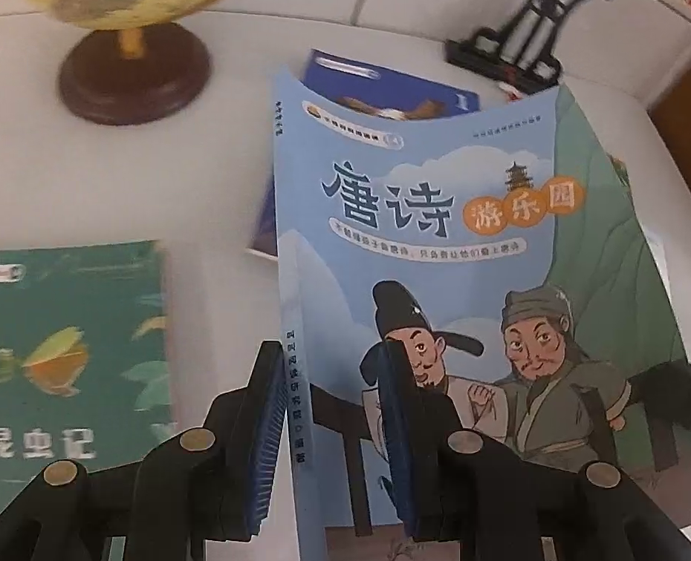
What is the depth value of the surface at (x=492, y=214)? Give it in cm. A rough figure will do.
Its depth is about 19 cm.

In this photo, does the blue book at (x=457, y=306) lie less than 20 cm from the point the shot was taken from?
Yes.

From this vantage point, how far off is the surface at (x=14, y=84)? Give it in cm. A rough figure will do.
Roughly 30 cm.

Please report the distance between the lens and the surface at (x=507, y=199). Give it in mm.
193 mm or so.

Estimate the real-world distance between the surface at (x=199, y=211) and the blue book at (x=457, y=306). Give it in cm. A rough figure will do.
My estimate is 20 cm.

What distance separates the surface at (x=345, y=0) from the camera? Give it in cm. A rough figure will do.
Approximately 42 cm.

